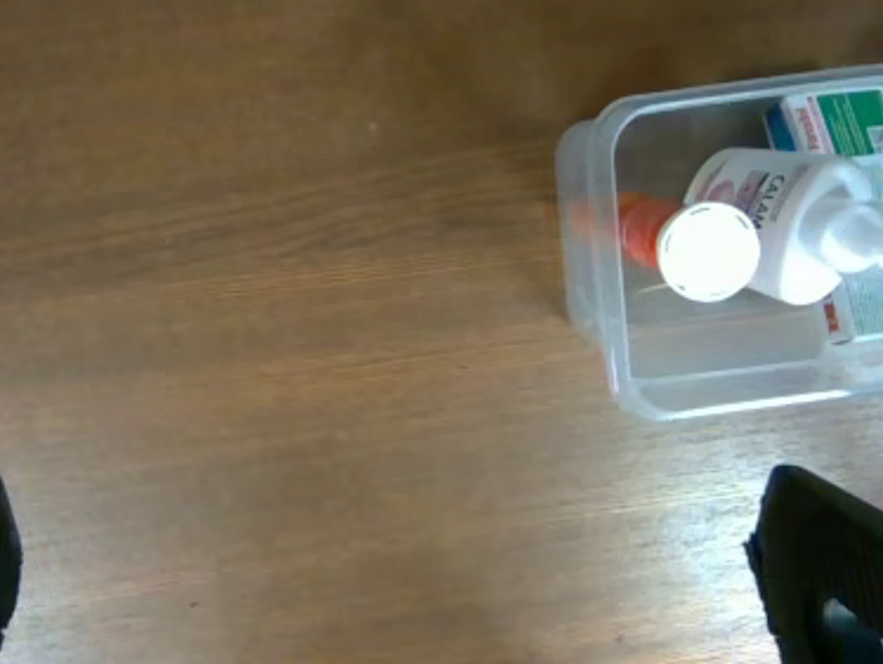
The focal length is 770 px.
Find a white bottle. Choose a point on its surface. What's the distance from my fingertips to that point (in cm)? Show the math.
Where the fingertips would meet: pixel (386, 512), depth: about 9.5 cm
White bottle: pixel (834, 235), depth: about 28.1 cm
Forward = object depth - fingertip depth = 28.1 - 9.5 = 18.6 cm
Right of the fingertips: about 16.3 cm
Down from the fingertips: about -3.6 cm
Total distance = sqrt(forward^2 + right^2 + down^2) = sqrt(18.6^2 + 16.3^2 + (-3.6)^2) = 25.0 cm
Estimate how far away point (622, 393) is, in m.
0.308
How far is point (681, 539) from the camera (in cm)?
42.7
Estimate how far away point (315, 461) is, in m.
0.408
